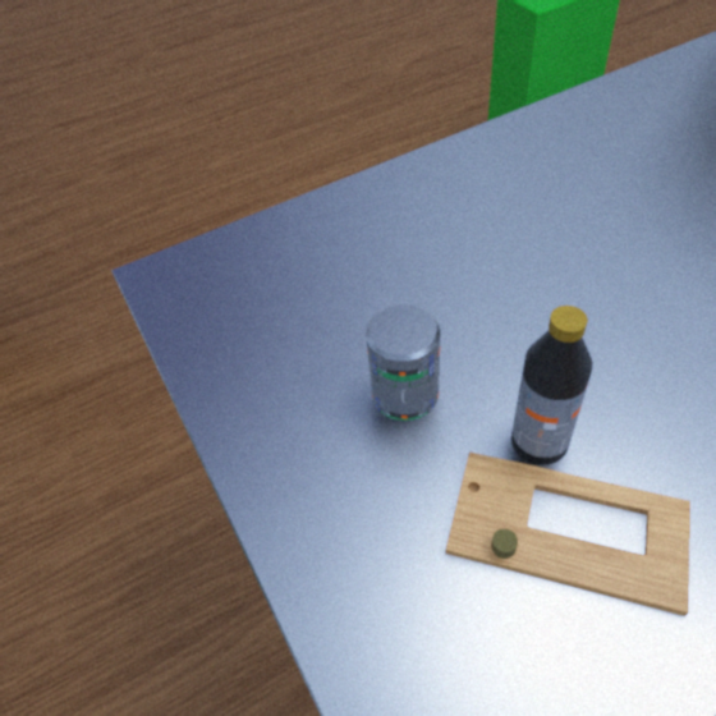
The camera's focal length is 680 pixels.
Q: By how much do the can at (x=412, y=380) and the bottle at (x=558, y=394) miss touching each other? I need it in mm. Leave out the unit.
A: 85
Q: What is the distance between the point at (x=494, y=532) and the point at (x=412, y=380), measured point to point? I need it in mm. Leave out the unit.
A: 164
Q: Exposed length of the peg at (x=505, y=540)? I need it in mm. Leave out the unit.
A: 14
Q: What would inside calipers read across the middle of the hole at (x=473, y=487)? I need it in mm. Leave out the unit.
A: 12
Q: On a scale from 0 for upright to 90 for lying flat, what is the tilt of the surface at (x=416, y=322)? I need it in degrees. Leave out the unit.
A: 90
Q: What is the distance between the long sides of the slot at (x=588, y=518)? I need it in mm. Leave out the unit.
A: 45
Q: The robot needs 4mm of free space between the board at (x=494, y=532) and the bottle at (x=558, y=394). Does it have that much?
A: Yep.
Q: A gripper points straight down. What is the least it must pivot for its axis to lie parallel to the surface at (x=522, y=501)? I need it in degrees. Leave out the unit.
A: 90
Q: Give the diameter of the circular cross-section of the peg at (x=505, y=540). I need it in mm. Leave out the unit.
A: 23
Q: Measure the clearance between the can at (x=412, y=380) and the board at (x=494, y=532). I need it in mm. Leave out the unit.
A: 65
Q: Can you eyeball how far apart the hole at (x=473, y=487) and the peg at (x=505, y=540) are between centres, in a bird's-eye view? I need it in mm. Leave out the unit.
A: 66
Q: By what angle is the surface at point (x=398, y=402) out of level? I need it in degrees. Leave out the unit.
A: 90
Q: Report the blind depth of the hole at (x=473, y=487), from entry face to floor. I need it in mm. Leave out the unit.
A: 8
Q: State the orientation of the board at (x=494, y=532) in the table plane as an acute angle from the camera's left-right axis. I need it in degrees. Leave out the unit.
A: 18
